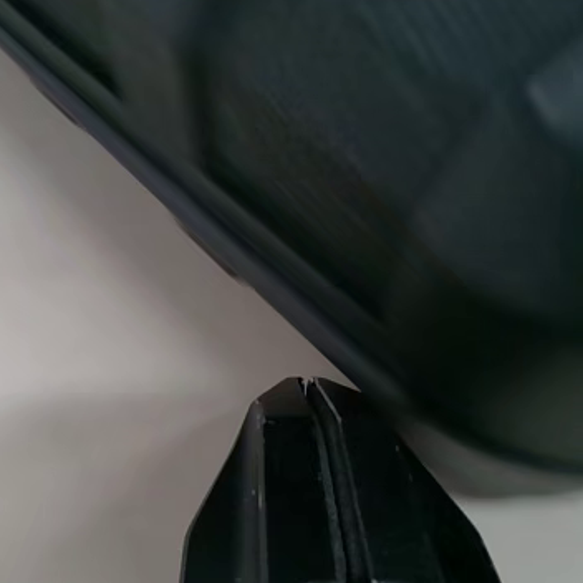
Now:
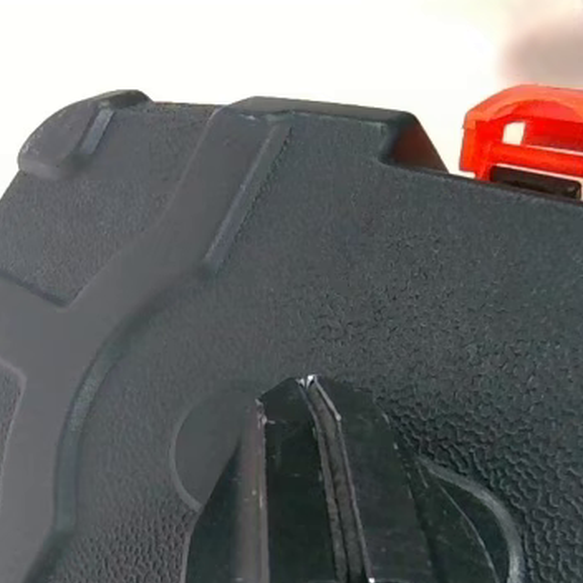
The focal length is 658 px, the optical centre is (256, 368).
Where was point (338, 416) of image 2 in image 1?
on the gripper
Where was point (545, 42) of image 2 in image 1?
out of view
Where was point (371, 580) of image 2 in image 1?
on the gripper
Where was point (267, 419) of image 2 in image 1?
on the gripper
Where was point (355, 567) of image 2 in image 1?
on the gripper
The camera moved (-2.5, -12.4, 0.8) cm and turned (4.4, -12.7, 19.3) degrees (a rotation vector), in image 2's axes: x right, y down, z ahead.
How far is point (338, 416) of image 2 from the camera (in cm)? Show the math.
In image 1: it moves with the camera, so can't triangulate
Depth ≈ 8.1 cm
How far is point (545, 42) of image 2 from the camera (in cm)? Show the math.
In image 1: out of view, so can't triangulate
Depth ≈ 17.0 cm
